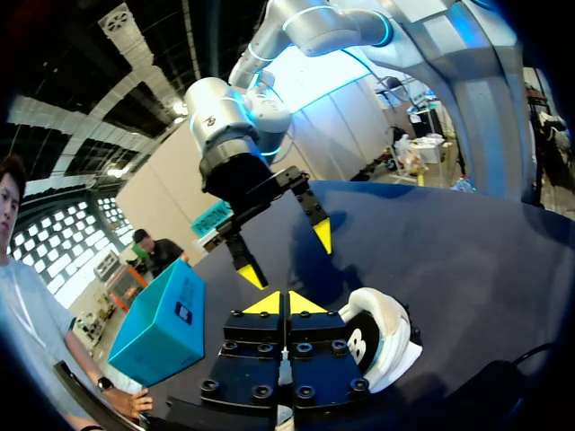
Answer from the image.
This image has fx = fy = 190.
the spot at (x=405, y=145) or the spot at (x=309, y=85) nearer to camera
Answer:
spot at (x=309, y=85)
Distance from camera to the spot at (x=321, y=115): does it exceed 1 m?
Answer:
Yes.
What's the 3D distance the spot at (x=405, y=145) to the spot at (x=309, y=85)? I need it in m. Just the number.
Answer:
1.34
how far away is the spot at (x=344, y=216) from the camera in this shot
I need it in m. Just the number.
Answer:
0.48
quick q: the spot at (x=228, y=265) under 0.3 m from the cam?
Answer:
No.
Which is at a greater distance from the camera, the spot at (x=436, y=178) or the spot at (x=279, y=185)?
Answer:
spot at (x=436, y=178)
